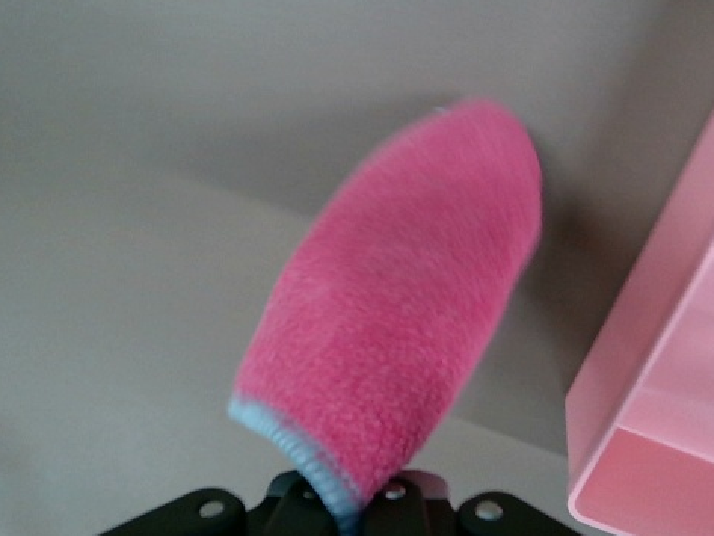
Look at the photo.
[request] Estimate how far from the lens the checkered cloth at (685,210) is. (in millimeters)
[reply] can't see any checkered cloth
[request] Can you see the cloth?
[reply] yes
